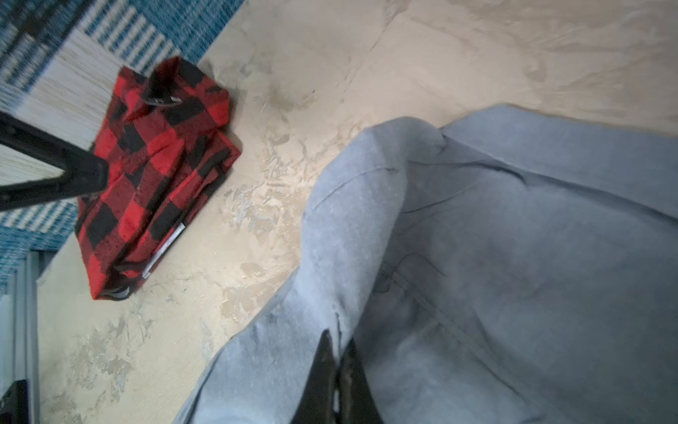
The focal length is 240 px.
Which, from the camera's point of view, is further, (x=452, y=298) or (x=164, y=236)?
(x=164, y=236)

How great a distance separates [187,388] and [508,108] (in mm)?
322

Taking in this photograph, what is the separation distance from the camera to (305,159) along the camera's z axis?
220 millimetres

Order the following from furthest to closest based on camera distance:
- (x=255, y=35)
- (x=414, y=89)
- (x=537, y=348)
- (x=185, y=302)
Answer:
(x=255, y=35)
(x=185, y=302)
(x=414, y=89)
(x=537, y=348)

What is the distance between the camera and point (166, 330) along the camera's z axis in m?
0.235

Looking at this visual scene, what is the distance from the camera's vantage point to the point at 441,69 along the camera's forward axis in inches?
7.42

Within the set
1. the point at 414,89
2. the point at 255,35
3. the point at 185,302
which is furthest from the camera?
the point at 255,35

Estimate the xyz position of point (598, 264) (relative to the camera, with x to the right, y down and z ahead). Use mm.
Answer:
(126, 24, 119)

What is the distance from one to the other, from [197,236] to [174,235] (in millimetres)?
28

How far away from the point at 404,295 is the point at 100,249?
1.009 ft

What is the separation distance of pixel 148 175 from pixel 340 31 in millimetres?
240

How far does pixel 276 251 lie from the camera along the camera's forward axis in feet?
0.678

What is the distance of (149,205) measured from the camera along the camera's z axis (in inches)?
9.39

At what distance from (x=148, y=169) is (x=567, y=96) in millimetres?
346

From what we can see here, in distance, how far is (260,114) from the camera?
0.263m

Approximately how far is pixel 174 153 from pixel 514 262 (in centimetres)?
29.1

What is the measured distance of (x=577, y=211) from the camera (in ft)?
0.418

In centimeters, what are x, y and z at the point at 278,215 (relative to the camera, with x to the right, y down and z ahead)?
(-5.5, 0.3, 21.6)

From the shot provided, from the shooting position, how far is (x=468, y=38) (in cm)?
18.6

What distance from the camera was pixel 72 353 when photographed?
0.949 ft

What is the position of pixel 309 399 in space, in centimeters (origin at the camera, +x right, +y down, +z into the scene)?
(-0.8, 4.5, 6.2)

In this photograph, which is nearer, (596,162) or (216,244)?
(596,162)

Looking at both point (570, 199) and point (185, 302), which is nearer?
point (570, 199)
